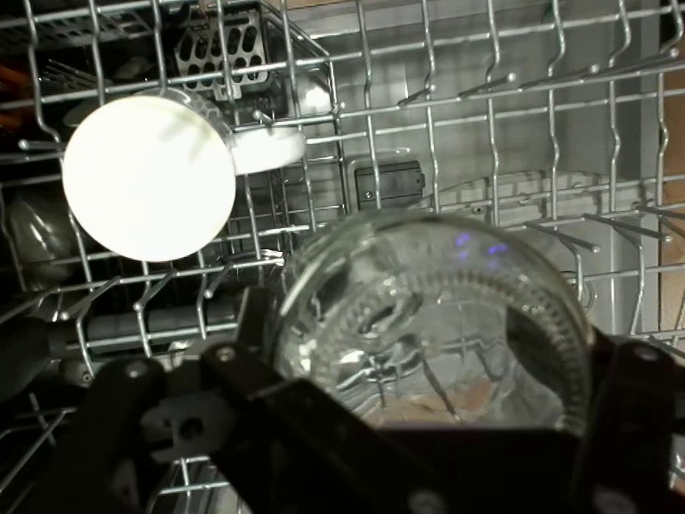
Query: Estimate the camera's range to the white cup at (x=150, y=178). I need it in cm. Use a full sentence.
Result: Seen from the camera, the white cup at (x=150, y=178) lies at a depth of 24.4 cm.
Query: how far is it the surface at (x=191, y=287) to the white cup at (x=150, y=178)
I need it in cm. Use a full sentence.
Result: The distance from the surface at (x=191, y=287) to the white cup at (x=150, y=178) is 13.6 cm.
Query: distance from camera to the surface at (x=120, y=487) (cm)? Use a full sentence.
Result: The surface at (x=120, y=487) appears at a camera distance of 7.9 cm.
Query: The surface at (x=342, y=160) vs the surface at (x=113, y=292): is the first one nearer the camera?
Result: No.
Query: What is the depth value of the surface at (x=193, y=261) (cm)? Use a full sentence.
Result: The camera's distance to the surface at (x=193, y=261) comes out to 37.2 cm.
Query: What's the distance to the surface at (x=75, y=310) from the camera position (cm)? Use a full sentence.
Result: The scene depth at the surface at (x=75, y=310) is 34.4 cm.
